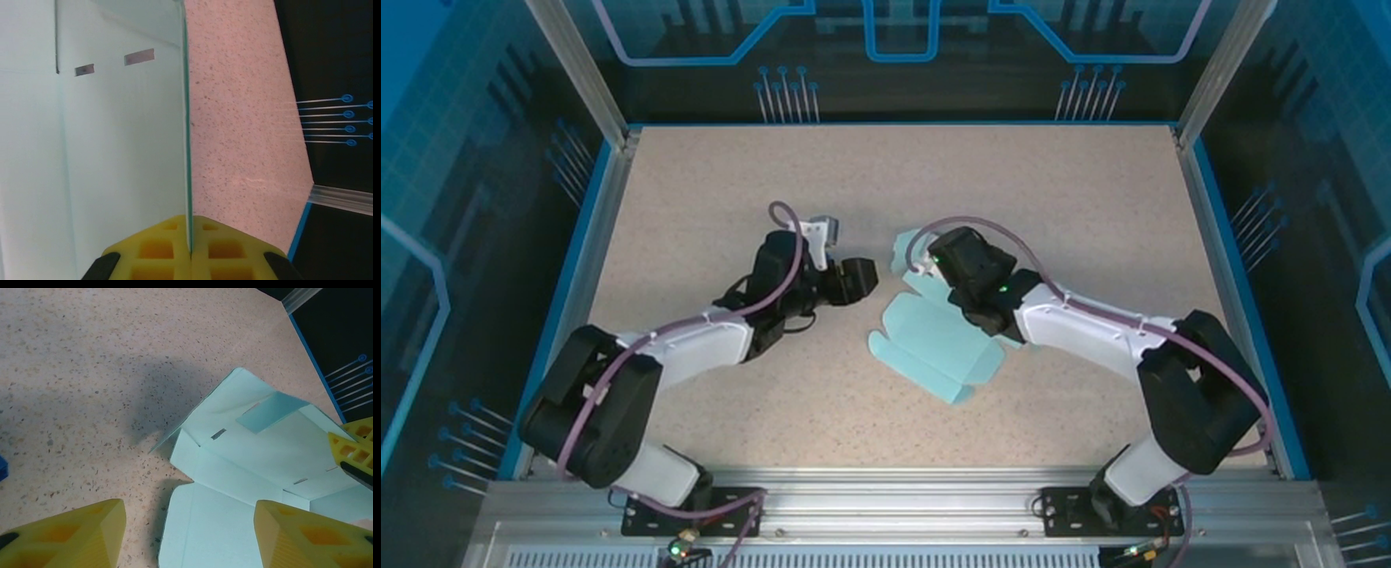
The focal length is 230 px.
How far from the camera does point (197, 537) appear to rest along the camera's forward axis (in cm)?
21.4

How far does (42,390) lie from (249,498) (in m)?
0.242

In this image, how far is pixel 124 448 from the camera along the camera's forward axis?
0.681ft

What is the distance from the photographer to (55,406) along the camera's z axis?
0.186 m

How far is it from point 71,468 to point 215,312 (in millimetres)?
360

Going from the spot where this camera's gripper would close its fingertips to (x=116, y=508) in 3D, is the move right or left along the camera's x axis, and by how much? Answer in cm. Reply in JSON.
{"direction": "left", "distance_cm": 2.7}

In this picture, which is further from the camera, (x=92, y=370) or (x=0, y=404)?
(x=92, y=370)

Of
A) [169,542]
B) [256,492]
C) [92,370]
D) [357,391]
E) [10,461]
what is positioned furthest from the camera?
[357,391]

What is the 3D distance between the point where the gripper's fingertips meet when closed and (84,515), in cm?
4.0

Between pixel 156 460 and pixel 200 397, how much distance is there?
11.1cm

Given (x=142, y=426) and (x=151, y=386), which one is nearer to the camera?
(x=142, y=426)

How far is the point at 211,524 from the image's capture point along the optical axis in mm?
229

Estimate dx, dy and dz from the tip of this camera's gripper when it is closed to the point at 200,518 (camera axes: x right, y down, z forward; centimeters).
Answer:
(1.3, 5.5, 13.0)

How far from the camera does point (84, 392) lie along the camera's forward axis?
0.675 feet

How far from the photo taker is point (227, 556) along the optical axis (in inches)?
8.89

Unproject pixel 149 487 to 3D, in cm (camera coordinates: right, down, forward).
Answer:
(-3.3, 5.4, 20.8)

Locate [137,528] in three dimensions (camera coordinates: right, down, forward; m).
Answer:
(-0.041, 0.084, 0.187)

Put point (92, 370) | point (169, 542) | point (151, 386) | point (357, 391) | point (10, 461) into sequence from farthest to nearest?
point (357, 391), point (151, 386), point (92, 370), point (169, 542), point (10, 461)

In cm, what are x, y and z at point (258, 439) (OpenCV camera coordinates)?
(7.5, 1.3, 23.5)

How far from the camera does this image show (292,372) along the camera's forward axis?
50.8 cm

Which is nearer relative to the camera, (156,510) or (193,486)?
(156,510)

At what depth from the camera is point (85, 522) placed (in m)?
0.070

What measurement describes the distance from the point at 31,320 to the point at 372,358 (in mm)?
717

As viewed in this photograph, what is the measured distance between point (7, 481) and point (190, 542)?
0.153m

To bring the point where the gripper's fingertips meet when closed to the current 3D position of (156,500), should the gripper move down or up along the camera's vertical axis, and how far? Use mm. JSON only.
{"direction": "down", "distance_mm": 32}

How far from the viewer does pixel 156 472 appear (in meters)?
0.218

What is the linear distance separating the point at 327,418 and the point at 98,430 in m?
0.188
